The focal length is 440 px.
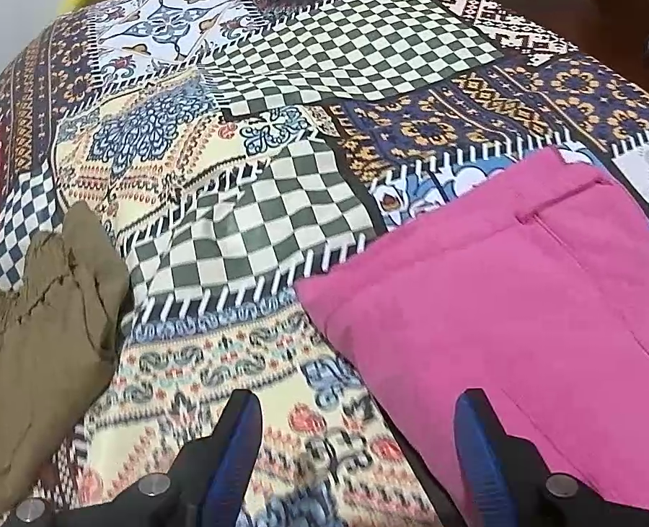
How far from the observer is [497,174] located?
0.813 feet

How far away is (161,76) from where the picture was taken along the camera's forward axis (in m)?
0.443

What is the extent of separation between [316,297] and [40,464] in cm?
19.2

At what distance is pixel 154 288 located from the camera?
0.227 m

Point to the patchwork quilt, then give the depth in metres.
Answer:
[285,184], 0.273 metres

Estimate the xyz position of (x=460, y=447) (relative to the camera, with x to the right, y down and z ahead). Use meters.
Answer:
(0.035, 0.048, 0.106)

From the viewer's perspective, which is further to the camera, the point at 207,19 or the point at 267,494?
the point at 207,19

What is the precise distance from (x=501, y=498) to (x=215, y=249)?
206 mm

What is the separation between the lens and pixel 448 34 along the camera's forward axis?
0.394m

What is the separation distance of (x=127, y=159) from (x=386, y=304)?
0.267 m

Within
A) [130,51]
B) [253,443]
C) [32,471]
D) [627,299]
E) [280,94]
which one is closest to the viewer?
[253,443]

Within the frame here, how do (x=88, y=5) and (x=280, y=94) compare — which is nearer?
(x=280, y=94)

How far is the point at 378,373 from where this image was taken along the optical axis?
16.9 centimetres

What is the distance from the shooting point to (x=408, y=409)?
0.154 metres

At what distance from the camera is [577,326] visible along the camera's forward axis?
0.478 feet

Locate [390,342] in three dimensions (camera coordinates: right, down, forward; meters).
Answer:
(0.025, 0.030, 0.169)

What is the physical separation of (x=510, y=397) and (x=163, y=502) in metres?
0.115

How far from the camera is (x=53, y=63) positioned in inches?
18.01
